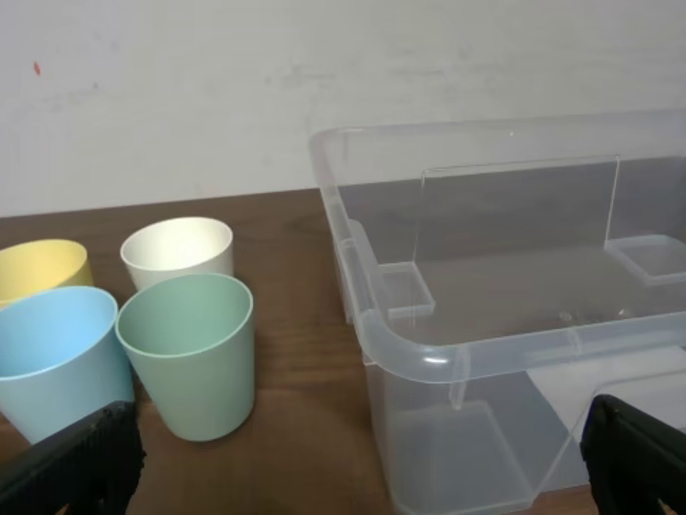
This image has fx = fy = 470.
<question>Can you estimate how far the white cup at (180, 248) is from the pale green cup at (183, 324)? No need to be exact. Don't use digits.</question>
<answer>eight centimetres</answer>
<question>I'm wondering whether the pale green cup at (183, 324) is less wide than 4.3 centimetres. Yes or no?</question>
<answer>no</answer>
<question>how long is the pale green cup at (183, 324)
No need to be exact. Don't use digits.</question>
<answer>ten centimetres</answer>
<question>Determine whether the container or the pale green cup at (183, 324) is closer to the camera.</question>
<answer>the pale green cup</answer>
